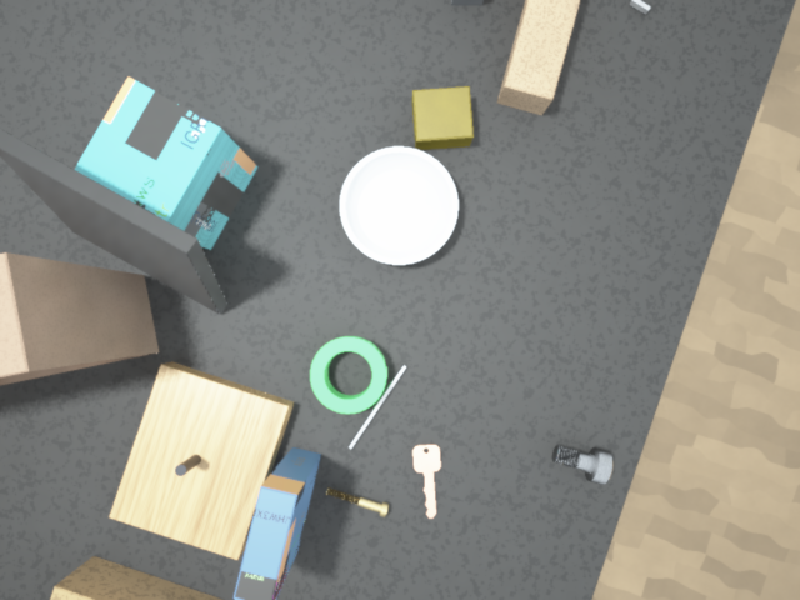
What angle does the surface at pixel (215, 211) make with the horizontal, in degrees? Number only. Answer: 90
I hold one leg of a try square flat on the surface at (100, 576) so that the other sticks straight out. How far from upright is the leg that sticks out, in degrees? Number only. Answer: 90
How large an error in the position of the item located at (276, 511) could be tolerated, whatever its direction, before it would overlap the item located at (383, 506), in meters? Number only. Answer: 0.010
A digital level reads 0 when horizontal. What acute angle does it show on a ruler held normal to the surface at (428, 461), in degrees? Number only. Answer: 90
